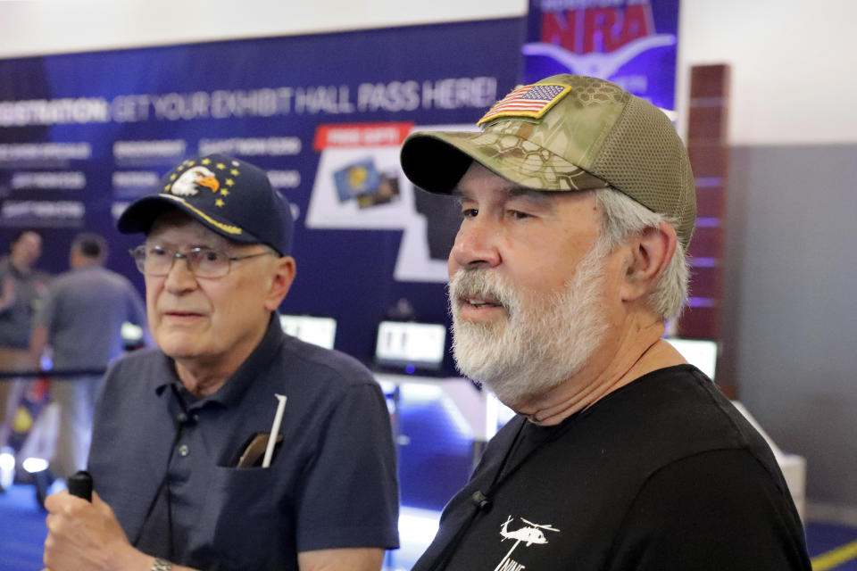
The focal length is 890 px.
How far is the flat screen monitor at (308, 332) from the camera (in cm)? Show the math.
Edges: (280, 323), (336, 329)
Actual span ≈ 38.1 cm
Span in pixels = sqrt((336 - 280)^2 + (329 - 323)^2) = 56 px
Depth = focal length * actual span / span in pixels = 890 * 38.1 / 56 = 605.5 cm
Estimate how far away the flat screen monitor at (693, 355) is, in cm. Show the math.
Edges: (668, 342), (716, 343)
Actual span ≈ 25.3 cm
Span in pixels = sqrt((716 - 668)^2 + (343 - 342)^2) = 48 px
Depth = focal length * actual span / span in pixels = 890 * 25.3 / 48 = 469.1 cm
